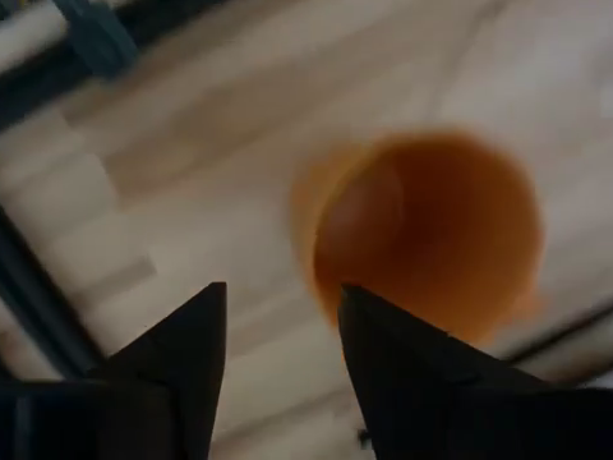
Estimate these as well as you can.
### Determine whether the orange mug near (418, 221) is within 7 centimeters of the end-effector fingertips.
no

